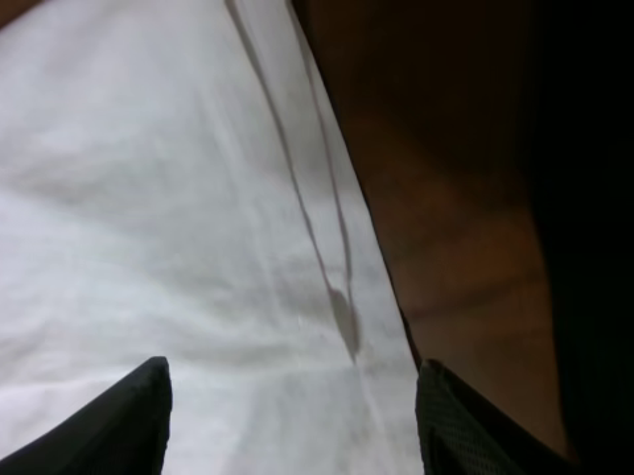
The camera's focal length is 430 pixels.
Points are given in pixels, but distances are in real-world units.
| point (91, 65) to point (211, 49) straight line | 0.048 meters |
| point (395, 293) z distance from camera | 0.153 meters |
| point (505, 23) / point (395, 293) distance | 0.091 meters |
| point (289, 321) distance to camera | 0.163 meters |
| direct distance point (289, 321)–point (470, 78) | 0.104 meters |
